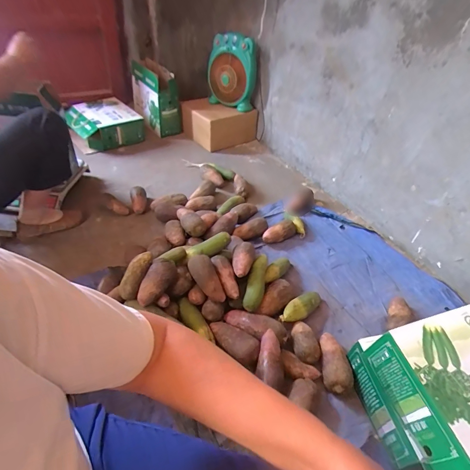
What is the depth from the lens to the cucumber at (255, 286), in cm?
99.7
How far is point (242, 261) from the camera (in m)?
0.988
